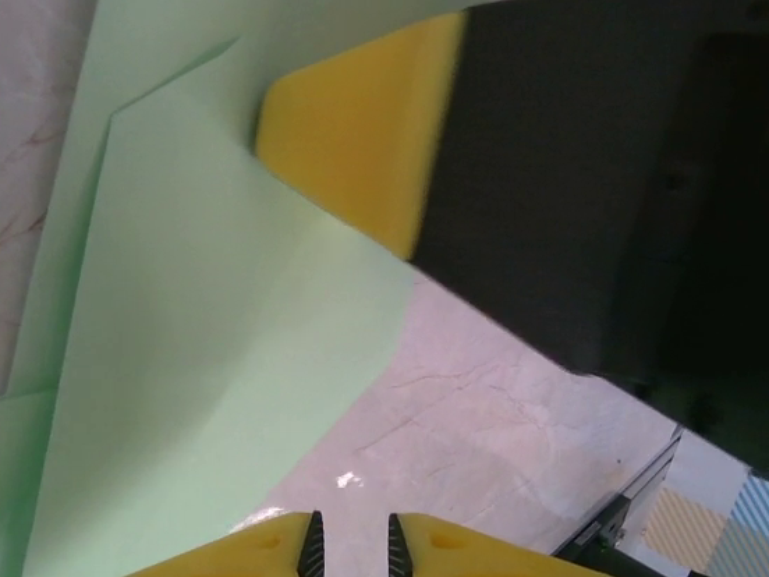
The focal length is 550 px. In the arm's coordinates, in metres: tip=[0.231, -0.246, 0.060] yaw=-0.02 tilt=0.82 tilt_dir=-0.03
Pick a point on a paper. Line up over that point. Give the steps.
Paper: at (10, 428)
Spot straight below the gripper: (207, 435)
Offset right in the image ≈ -0.034 m
Offset up in the image ≈ 0.020 m
Image right, in the arm's axes = (cos(yaw), sin(yaw)) = (cos(-0.02), sin(-0.02)) = (1.000, -0.020)
Image up, in the arm's axes = (-sin(yaw), cos(yaw)) = (0.020, 1.000)
Move = offset right · image right + offset up · image up = -0.034 · (1.000, -0.020) + 0.020 · (0.020, 1.000) = (-0.034, 0.021) m
Goal = tip + move = (0.231, -0.246) + (-0.034, 0.021) = (0.197, -0.225) m
Length of the move = √((-0.034)² + 0.021²) = 0.040 m
Lined up before the move (within 0.02 m)? 0.040 ≥ 0.02, so no
